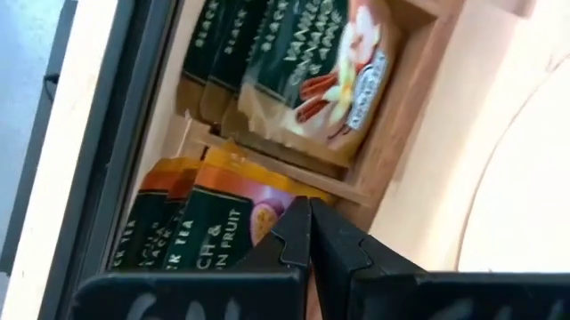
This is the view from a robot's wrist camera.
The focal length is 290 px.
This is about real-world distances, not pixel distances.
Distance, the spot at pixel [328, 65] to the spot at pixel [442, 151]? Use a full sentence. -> In the real scene, the spot at pixel [328, 65] and the spot at pixel [442, 151] are separated by 4.3 in, point to point.
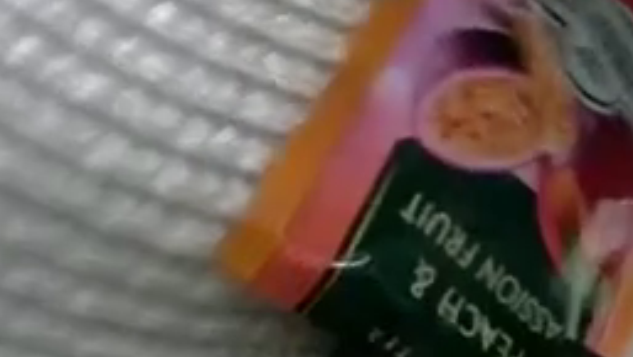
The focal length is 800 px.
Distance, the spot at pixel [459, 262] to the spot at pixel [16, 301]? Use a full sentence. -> In the real scene, the spot at pixel [459, 262] and the spot at pixel [16, 301] are separated by 2.0 in, point to point.
